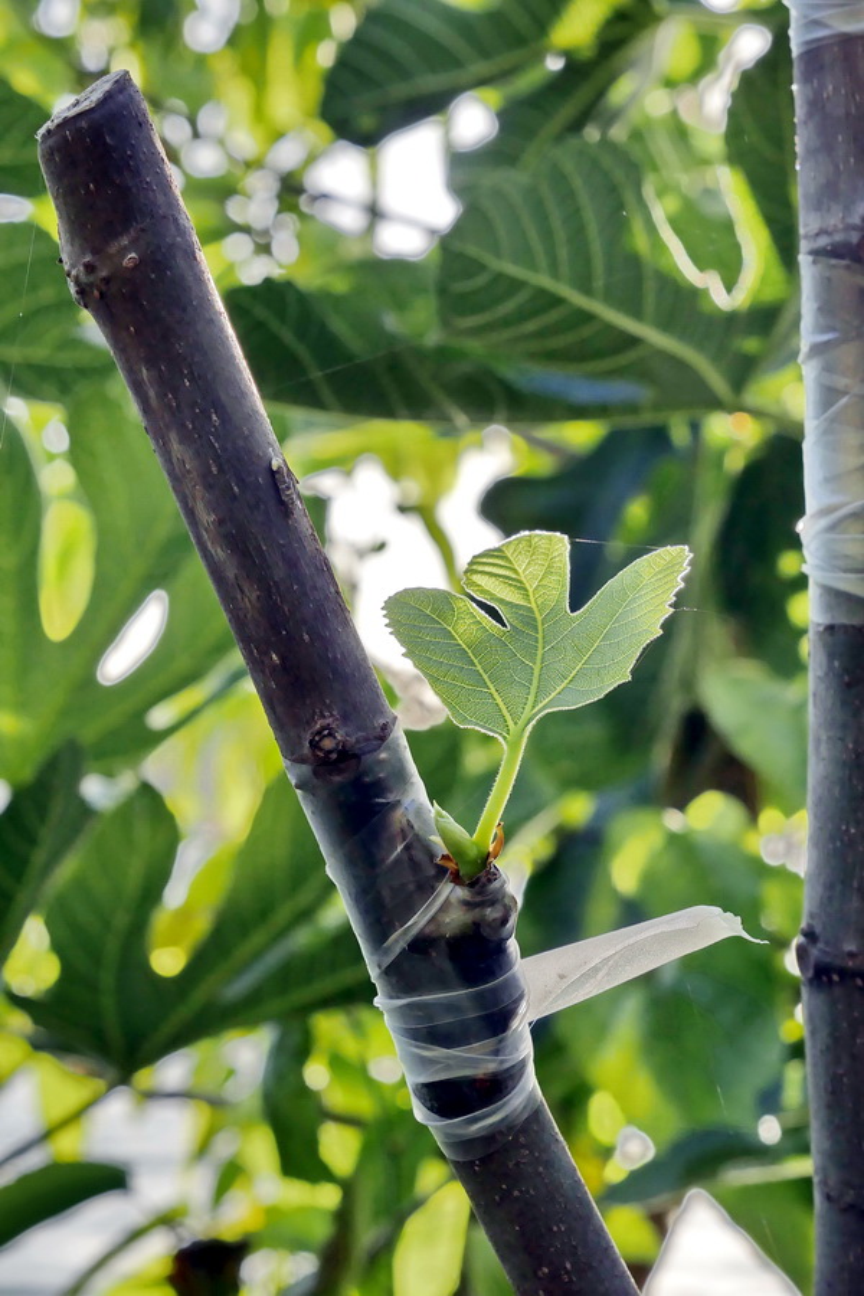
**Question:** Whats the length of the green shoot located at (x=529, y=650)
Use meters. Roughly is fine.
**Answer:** 0.06 meters

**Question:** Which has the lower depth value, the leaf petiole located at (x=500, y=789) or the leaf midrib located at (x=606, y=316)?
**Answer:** the leaf petiole

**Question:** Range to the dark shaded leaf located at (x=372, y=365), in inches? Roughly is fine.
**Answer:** 21 inches

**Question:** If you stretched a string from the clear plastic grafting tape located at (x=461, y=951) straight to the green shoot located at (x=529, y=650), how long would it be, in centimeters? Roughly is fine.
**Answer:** 5 centimeters

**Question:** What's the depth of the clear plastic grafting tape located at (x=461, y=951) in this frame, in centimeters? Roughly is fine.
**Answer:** 30 centimeters

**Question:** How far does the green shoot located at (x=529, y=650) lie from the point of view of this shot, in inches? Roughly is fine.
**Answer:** 12 inches

